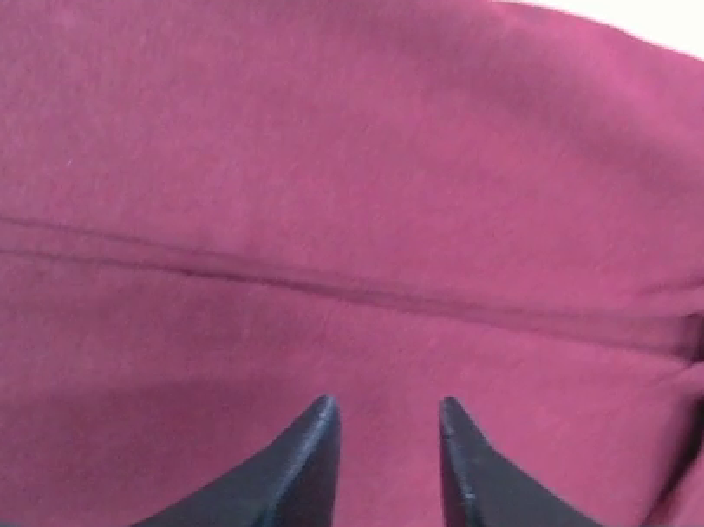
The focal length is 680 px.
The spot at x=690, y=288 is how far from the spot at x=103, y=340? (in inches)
around 7.8 inches
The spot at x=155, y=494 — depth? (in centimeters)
around 17.3 centimeters
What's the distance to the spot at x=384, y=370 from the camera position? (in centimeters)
around 19.5 centimeters
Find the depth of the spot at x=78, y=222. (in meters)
around 0.166 meters
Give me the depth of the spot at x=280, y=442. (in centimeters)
around 11.5 centimeters
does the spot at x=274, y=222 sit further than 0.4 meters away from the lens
no
